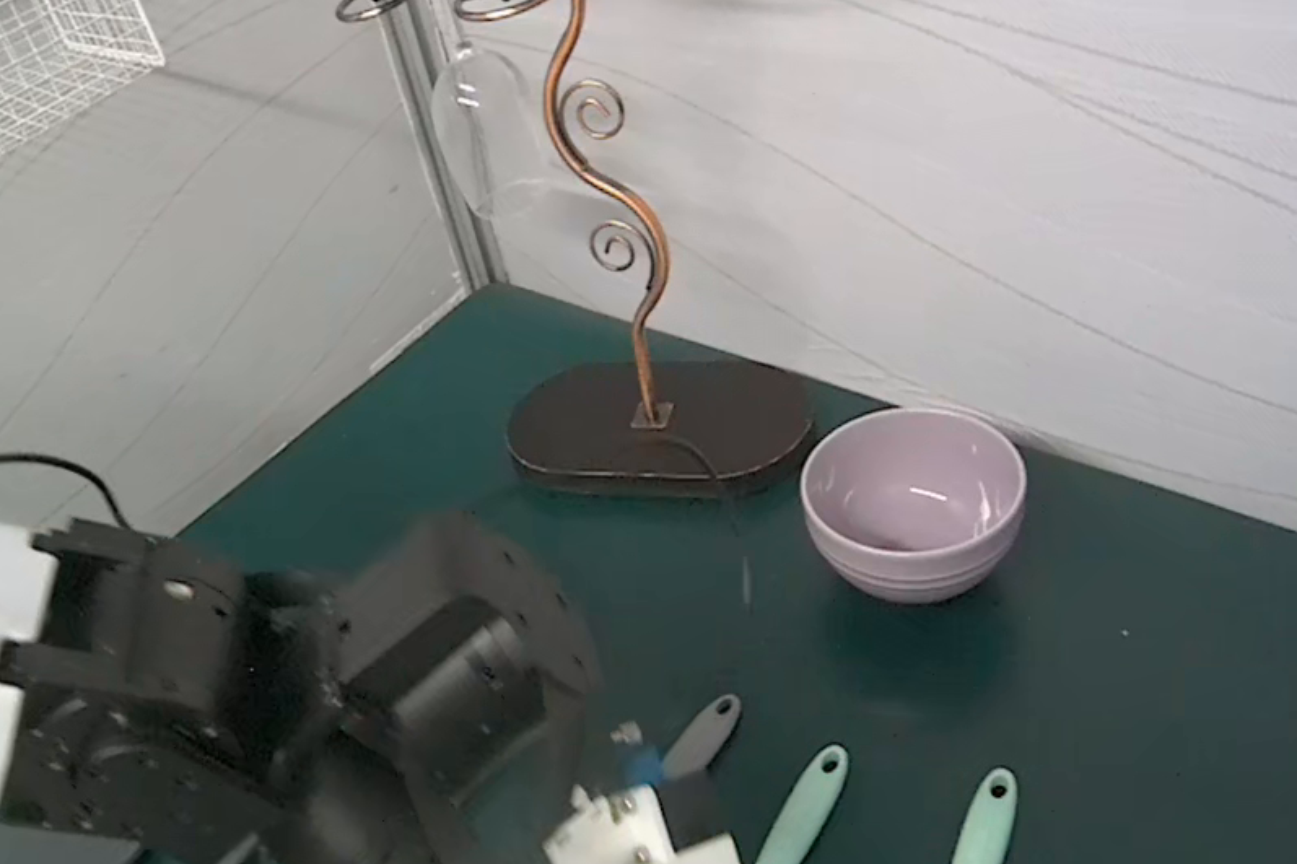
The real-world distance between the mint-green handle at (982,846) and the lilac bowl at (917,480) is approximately 20.6 centimeters.
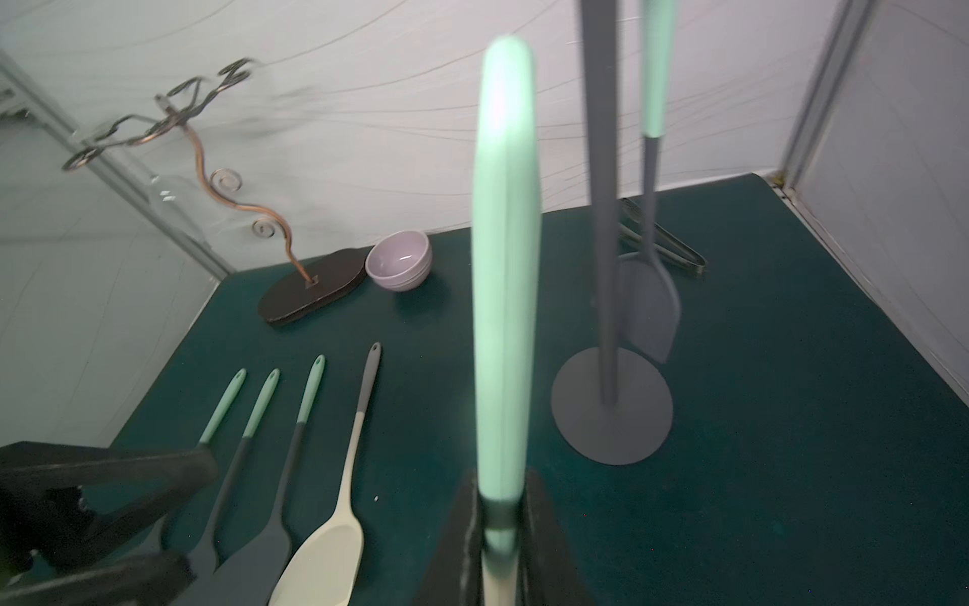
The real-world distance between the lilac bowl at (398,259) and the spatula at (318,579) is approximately 43.8 centimeters.
